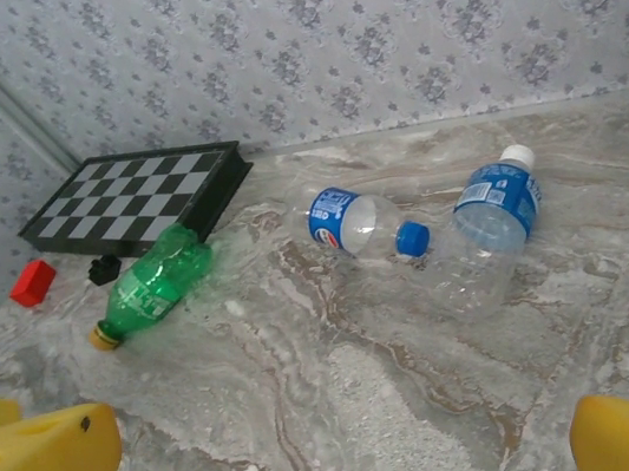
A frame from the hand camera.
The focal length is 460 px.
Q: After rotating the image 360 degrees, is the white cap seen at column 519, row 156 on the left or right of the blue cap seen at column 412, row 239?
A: right
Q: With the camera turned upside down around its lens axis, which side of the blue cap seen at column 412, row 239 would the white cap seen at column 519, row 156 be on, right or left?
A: left
